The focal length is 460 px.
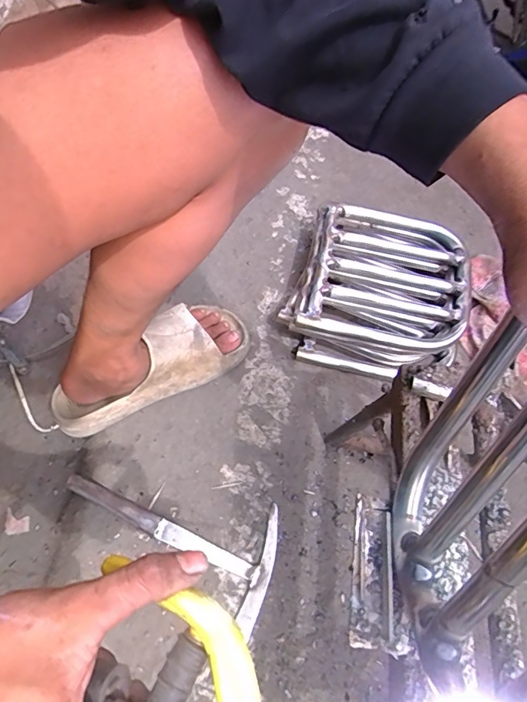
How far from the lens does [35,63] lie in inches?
10.95

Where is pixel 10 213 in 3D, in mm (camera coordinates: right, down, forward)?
(-171, -93, 311)

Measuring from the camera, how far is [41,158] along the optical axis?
293 mm

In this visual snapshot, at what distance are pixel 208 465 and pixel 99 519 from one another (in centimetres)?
15.7

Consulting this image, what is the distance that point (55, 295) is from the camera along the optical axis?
31.95 inches

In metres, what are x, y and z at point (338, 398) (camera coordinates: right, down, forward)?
(0.113, 0.071, 0.692)

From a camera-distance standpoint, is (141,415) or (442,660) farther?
(141,415)

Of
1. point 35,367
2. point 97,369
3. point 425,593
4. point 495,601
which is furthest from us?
point 35,367

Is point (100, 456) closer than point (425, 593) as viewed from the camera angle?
No

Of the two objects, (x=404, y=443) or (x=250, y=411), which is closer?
(x=404, y=443)

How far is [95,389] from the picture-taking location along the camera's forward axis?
61.5cm

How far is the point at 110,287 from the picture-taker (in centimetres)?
44.2

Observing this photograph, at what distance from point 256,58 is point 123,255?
0.213 m

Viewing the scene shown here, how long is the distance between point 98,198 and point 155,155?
0.051 meters

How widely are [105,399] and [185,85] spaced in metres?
0.482

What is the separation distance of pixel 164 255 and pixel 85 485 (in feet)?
1.218

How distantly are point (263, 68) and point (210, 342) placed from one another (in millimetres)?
459

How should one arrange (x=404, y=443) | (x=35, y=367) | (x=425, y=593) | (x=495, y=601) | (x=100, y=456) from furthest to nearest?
(x=35, y=367) → (x=100, y=456) → (x=404, y=443) → (x=425, y=593) → (x=495, y=601)

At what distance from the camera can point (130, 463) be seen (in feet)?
2.100

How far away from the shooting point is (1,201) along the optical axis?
12.04 inches

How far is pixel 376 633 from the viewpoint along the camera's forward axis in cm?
33.4

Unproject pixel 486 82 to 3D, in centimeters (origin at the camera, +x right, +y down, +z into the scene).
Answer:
(10.0, -12.0, 20.6)

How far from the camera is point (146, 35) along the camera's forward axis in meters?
0.271
